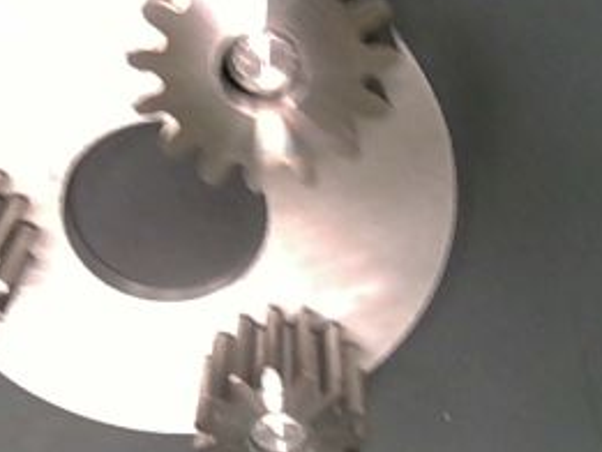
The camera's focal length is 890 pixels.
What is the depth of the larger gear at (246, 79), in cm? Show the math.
Real size ≈ 4.5 cm
Endpoints: (163, 121), (388, 9)
Size in the image = √((388 − 163)² + (121 − 9)²) = 251 px
Depth = focal length × real size / size in the image = 890 × 4.5 / 251 = 16.0 cm
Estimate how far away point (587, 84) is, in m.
0.192
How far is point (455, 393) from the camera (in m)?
0.237
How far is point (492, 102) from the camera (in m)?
0.196
